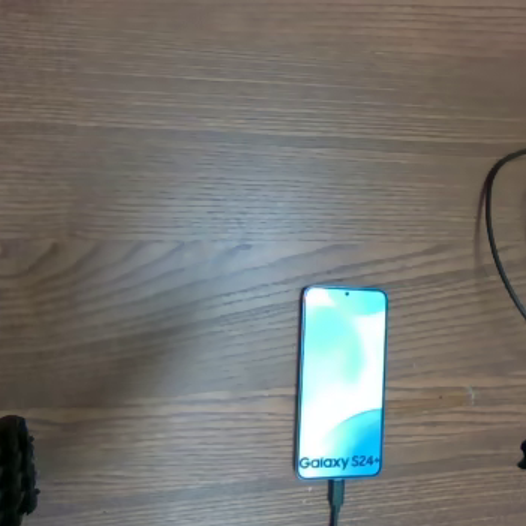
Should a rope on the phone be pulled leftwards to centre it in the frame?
Yes.

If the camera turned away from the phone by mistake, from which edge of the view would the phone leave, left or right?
Right.

